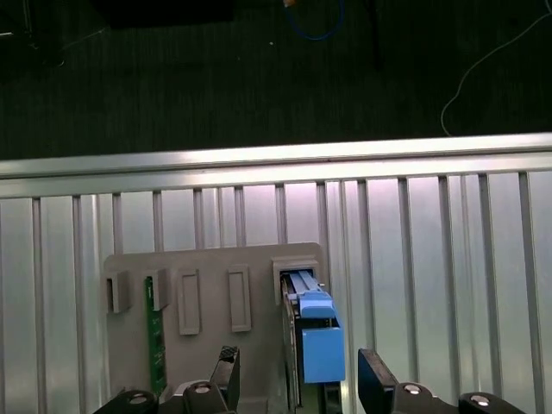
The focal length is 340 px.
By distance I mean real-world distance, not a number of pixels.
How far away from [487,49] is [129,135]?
128.3 cm

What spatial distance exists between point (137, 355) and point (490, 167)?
380mm

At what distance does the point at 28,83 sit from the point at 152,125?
465 millimetres

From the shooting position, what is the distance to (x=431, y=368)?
1.060ft

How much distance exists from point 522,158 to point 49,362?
495mm

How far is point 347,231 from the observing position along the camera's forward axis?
1.074ft

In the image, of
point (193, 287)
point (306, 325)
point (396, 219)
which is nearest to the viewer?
point (306, 325)

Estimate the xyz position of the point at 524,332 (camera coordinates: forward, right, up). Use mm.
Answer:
(324, 239, -116)

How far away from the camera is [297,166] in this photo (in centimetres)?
32.7

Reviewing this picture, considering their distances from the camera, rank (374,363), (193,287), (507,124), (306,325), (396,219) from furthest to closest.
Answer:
(507,124)
(396,219)
(193,287)
(306,325)
(374,363)

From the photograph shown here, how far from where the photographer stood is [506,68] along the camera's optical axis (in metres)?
1.175

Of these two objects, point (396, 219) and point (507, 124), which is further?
point (507, 124)

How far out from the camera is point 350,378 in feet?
1.058

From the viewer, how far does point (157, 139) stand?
3.873ft

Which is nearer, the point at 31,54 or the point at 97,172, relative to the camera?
the point at 97,172

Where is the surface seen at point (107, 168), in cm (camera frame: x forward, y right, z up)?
(32.2, -16.0, 4.1)

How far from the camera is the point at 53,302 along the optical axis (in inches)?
12.67

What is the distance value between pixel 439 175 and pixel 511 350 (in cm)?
18.2

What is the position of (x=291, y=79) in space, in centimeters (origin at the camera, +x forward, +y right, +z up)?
(117.8, 5.1, 45.5)

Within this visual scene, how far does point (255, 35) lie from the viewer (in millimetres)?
1184

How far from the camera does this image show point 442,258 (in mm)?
327

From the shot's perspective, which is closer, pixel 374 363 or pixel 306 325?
pixel 374 363

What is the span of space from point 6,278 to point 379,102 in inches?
44.76
